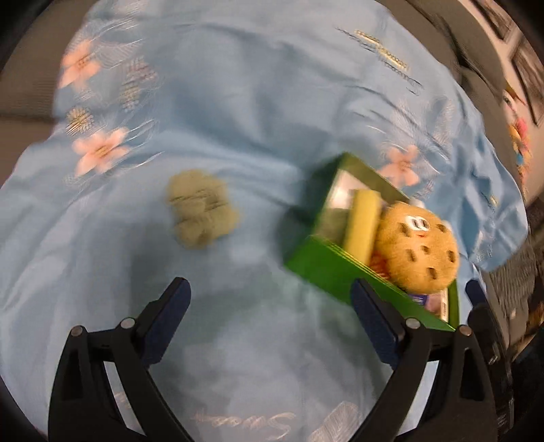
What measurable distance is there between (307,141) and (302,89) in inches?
3.25

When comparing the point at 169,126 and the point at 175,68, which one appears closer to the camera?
the point at 175,68

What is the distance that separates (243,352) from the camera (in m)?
0.164

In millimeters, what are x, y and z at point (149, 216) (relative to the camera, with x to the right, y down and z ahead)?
(-138, -6, 205)

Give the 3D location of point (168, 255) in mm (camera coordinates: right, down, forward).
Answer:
(-107, 34, 192)

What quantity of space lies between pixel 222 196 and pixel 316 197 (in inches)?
5.91

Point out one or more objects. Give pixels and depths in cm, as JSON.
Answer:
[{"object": "green cloth", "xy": [201, 213], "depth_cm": 21.2}, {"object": "blue sheet", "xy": [238, 102], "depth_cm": 26.3}, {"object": "green box", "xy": [326, 272], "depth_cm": 20.7}, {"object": "cookie plush", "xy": [417, 247], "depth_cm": 18.8}]

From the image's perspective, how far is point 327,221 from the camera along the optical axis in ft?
0.803

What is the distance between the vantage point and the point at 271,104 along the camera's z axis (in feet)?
0.868

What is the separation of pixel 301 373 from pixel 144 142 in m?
0.389

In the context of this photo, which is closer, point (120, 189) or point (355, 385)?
point (355, 385)

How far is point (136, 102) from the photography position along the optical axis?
246 millimetres

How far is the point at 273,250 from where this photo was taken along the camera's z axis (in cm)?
24.3

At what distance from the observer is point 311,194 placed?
317mm

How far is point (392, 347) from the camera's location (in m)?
0.061

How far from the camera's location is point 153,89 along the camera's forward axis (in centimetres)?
23.7

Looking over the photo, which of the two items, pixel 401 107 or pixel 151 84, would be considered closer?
pixel 151 84

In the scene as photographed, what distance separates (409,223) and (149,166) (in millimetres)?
327
